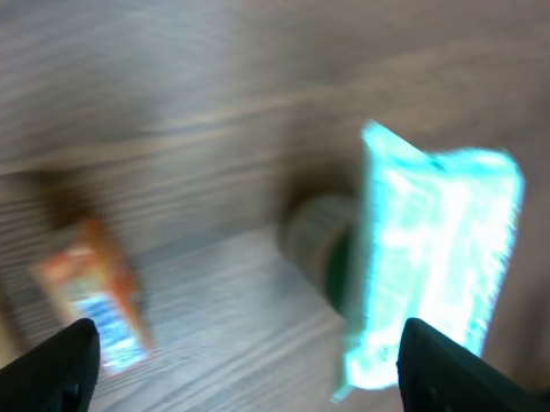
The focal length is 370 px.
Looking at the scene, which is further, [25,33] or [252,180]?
[252,180]

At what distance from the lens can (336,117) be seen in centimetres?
25.3

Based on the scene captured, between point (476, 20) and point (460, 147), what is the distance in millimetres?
89

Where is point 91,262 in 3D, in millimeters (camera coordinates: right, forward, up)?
(-87, 168, -27)

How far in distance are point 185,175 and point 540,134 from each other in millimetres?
293

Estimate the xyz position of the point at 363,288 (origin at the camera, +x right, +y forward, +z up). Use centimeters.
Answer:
(3.9, 16.8, -3.7)

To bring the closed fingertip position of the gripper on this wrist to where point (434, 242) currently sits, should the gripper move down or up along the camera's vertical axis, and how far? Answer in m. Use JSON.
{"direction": "up", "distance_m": 0.018}

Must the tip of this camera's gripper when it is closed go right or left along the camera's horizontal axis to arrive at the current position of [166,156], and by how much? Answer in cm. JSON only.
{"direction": "left", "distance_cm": 5.6}

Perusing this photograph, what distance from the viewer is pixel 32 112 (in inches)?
7.38

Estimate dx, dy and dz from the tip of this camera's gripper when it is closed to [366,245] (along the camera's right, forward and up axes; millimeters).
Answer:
(48, 70, 17)

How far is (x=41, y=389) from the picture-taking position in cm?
6.5

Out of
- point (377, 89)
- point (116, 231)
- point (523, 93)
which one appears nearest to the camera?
point (116, 231)

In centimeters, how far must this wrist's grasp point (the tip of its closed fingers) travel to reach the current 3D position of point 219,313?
17.0

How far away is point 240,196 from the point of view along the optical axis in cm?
24.1

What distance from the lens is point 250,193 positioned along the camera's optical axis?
244mm

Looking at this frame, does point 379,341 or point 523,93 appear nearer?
point 379,341

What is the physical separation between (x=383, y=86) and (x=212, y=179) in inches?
5.23

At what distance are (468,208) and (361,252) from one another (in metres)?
0.05

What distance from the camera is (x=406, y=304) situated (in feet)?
0.56

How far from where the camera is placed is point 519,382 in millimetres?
400

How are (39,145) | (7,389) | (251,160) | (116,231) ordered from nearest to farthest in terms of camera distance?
1. (7,389)
2. (39,145)
3. (116,231)
4. (251,160)

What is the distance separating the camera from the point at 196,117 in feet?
0.72

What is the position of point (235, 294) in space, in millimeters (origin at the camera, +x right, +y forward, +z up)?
(-28, 258, -62)

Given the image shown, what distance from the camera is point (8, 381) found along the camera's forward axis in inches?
2.31

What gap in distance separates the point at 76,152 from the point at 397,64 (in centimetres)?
21.3

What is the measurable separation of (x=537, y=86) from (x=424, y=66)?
111mm

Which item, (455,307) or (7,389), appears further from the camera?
(455,307)
